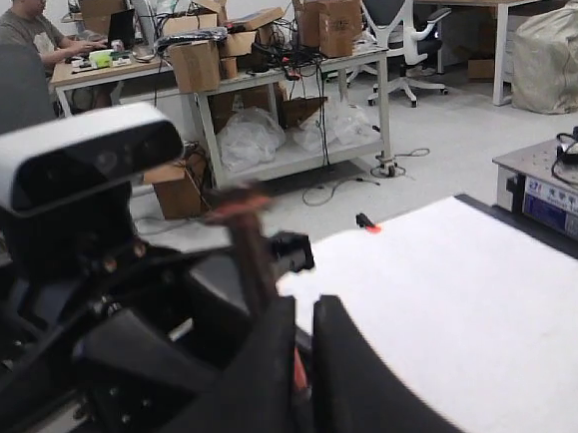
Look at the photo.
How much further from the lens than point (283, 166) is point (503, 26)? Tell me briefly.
Roughly 0.8m.
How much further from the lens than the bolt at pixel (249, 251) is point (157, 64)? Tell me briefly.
Roughly 2.6m.
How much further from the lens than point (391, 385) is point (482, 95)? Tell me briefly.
Roughly 4.0m.
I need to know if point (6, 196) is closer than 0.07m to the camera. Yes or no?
No
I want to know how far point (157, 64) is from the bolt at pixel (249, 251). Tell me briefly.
That's roughly 2.9m.
